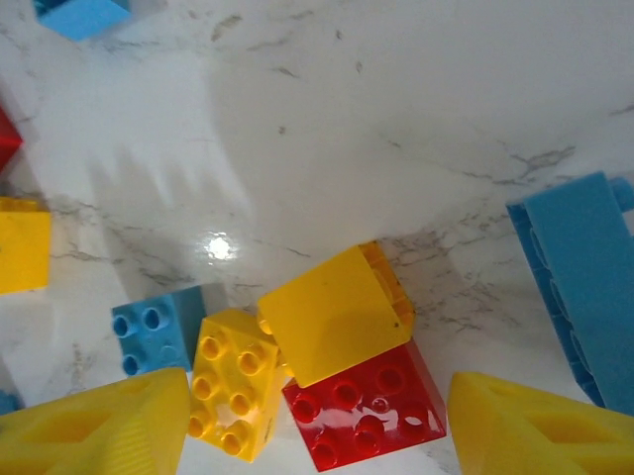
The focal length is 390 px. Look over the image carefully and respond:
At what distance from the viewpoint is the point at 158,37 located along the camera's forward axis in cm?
16.7

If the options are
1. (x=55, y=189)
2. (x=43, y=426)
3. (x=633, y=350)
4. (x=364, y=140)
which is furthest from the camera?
(x=55, y=189)

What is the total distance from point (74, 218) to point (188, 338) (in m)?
0.091

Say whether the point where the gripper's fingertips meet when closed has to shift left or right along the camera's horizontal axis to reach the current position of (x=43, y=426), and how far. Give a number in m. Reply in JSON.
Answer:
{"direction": "left", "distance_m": 0.048}

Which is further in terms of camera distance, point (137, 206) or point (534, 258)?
point (137, 206)

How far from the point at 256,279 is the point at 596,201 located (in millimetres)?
117

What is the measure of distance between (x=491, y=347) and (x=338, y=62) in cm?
11.6

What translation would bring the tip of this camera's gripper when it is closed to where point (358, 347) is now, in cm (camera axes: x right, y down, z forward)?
(1.2, -0.4, 2.3)

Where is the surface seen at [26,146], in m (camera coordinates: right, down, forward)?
(-0.147, -0.047, 0.195)

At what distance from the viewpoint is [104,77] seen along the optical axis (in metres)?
0.177

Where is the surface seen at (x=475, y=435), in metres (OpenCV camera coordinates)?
(0.032, 0.040, 0.078)

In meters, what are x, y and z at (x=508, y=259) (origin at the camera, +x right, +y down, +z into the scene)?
(0.064, 0.006, 0.130)

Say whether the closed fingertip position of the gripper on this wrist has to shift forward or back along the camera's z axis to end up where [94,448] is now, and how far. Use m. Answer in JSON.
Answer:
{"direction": "back", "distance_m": 0.035}

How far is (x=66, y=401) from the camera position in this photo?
0.238ft

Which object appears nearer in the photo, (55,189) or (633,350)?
(633,350)

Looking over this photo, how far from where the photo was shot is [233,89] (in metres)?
0.158

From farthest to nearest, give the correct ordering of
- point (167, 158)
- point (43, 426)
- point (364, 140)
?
point (167, 158) > point (364, 140) > point (43, 426)

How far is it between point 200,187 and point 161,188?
0.020 metres

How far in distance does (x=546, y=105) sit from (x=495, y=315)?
0.070 m

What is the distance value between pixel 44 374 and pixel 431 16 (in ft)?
0.798

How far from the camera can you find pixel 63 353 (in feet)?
0.642

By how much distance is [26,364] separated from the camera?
20.5 centimetres

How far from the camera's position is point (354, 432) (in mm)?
128

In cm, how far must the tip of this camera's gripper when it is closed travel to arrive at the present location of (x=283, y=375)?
6.2

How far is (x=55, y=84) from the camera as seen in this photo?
0.187 m

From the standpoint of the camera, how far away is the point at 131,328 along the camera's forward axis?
0.152m
